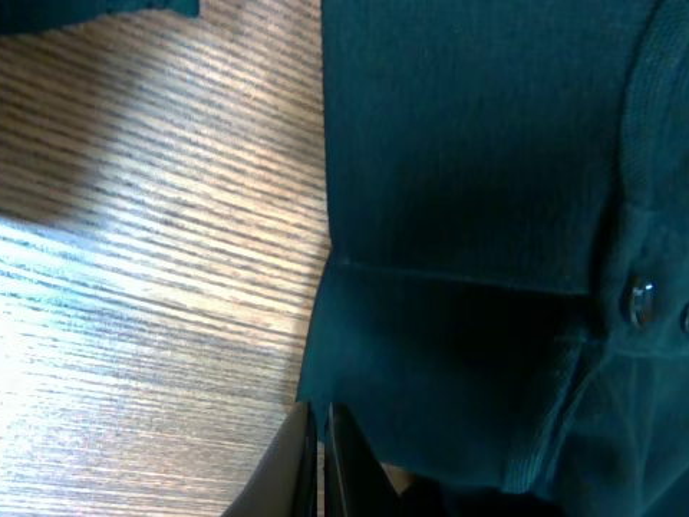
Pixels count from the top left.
Prompt: Give me the range from the camera to pixel (682, 401).
Response: 0.153 metres.

Prompt: How far does pixel (487, 23) sit from pixel (682, 401)?
Response: 0.138 metres.

Prompt: Distance of pixel (221, 476) from the lens?
Response: 0.140 metres.

Prompt: From the viewpoint of this shot, is pixel (238, 154) under 0.19 metres away?
Response: Yes.

